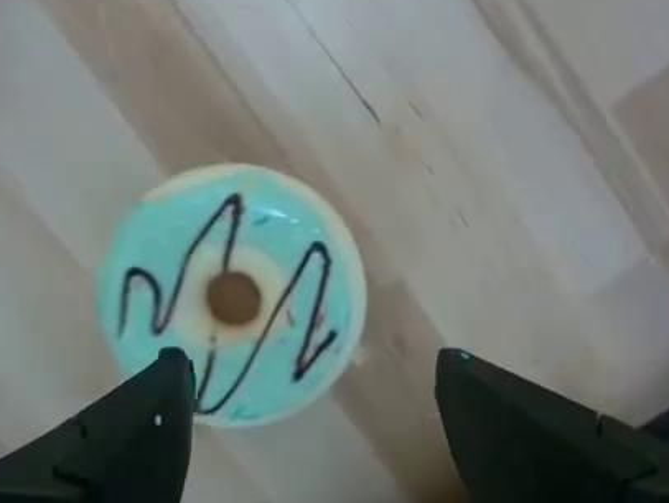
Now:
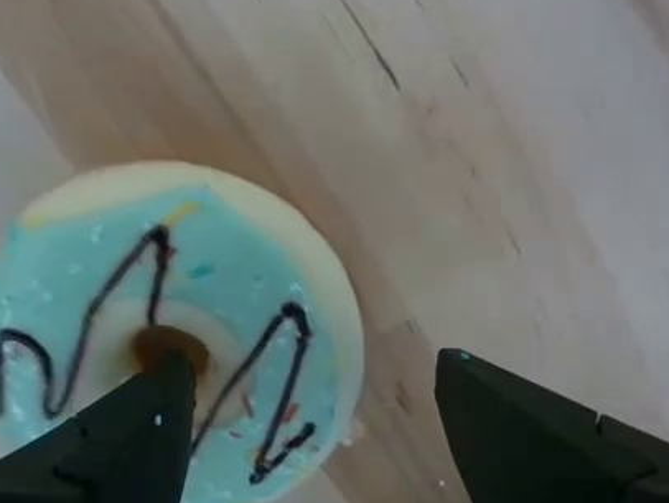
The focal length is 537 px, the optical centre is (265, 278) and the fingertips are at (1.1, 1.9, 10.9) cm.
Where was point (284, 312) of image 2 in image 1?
[313, 247]
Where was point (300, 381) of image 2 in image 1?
[325, 298]
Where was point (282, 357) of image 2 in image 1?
[313, 279]
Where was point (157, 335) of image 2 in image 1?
[226, 280]
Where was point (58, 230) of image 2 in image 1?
[172, 197]
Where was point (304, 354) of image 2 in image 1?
[327, 277]
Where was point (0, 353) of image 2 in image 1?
[127, 286]
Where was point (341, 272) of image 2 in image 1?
[350, 237]
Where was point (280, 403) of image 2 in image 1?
[312, 314]
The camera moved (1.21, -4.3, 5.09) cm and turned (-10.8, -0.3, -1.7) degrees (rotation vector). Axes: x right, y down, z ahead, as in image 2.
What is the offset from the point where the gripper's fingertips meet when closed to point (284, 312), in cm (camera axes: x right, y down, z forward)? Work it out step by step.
Match in image 1: (313, 247)
Lens distortion: small
Without the rotation = (313, 247) rotated by (10.8, 0.3, 1.7) degrees = (320, 145)
Parallax in y = 145 - 312 = -167 px
Pixels from centre = 145 - 278 = -133 px
Depth = (focal length × move down - pixels from centre × move ahead) / parallax = (537 × (-4.3) - (-133) × 5.09) / (-167) = (-2309.1 - (-676.97)) / (-167) = -1632.13 / (-167) = 9.8 cm
Right of the camera = (x - centre x) × depth / focal length = (284 - 265) × 9.8 / 537 = 0.3 cm
Down from the camera = (y - centre y) × depth / focal length = (312 - 278) × 9.8 / 537 = 0.6 cm
Offset = (right, down, depth) - fingertips = (0.3, 0.6, 9.8) - (1.1, 1.9, 10.9) = (-0.8, -1.3, -1.1) cm
Between the fingers? maybe
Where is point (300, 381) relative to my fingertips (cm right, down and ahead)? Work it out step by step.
Match in image 1: (325, 298)
Lens distortion: small
Without the rotation = (325, 298) rotated by (10.8, 0.3, 1.7) degrees = (329, 198)
Parallax in y = 198 - 381 = -183 px
Pixels from centre = 198 - 278 = -80 px
Depth = (focal length × move down - pixels from centre × move ahead) / parallax = (537 × (-4.3) - (-80) × 5.09) / (-183) = (-2309.1 - (-407.2)) / (-183) = -1901.9 / (-183) = 10.4 cm
Right of the camera = (x - centre x) × depth / focal length = (300 - 265) × 10.4 / 537 = 0.7 cm
Down from the camera = (y - centre y) × depth / focal length = (381 - 278) × 10.4 / 537 = 2.0 cm
Offset = (right, down, depth) - fingertips = (0.7, 2.0, 10.4) - (1.1, 1.9, 10.9) = (-0.4, 0.1, -0.5) cm
Between the fingers? yes
